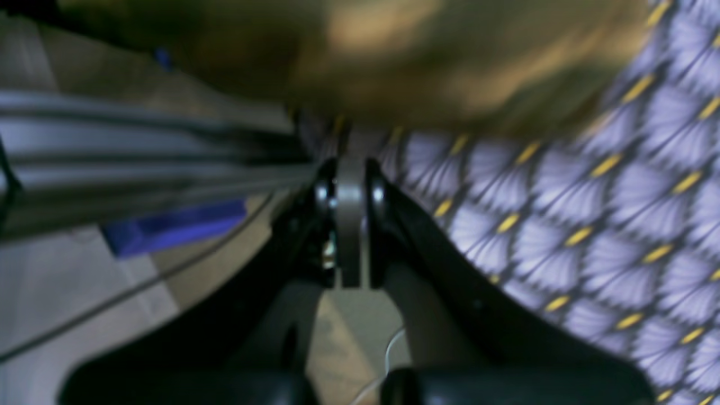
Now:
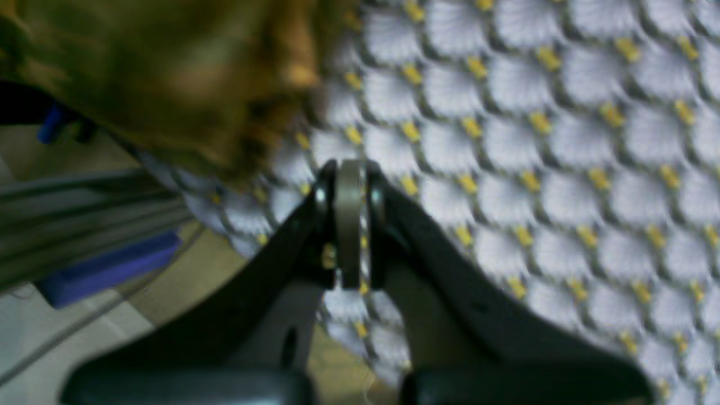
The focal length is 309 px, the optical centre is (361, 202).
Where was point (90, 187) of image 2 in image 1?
[190, 134]
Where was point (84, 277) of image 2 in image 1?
[155, 231]
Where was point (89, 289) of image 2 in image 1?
[155, 244]
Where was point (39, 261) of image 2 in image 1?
[124, 204]
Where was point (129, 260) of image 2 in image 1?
[199, 223]
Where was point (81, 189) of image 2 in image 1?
[181, 135]
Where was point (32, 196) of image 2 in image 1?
[135, 129]
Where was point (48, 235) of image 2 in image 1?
[143, 178]
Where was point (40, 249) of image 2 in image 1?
[131, 192]
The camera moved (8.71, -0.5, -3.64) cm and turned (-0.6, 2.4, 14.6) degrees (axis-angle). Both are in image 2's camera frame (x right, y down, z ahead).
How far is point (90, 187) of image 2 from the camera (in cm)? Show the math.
Match in image 1: (190, 134)
Lens distortion: small
With the camera's turn undone = (190, 134) rotated by (0.6, -2.4, -14.6) degrees = (160, 177)
Parallax in x = 160 - 90 = 70 px
Pixels from centre = 160 - 361 = -201 px
Depth = (focal length · move right - pixels from centre · move ahead) / parallax = (309 · 8.71 - (-201) · (-3.64)) / 70 = (2691.39 - 731.64) / 70 = 1959.75 / 70 = 28.0 cm
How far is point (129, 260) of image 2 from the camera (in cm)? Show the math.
Match in image 1: (199, 223)
Lens distortion: small
With the camera's turn undone = (199, 223) rotated by (0.6, -2.4, -14.6) degrees = (193, 263)
Parallax in x = 193 - 129 = 64 px
Pixels from centre = 193 - 361 = -168 px
Depth = (focal length · move right - pixels from centre · move ahead) / parallax = (309 · 8.71 - (-168) · (-3.64)) / 64 = (2691.39 - 611.52) / 64 = 2079.87 / 64 = 32.5 cm
